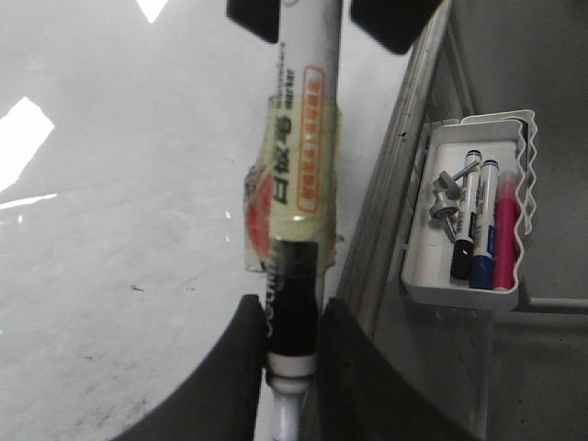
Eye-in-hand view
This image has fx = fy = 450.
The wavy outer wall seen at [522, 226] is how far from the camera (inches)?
14.9 in

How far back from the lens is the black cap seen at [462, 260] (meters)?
0.376 m

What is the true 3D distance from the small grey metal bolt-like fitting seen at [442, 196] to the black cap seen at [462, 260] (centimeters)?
7.1 cm

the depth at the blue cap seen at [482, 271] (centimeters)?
36.1 cm

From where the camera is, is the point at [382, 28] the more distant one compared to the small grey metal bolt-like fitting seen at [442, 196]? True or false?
false

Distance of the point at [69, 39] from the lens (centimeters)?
22.3 cm

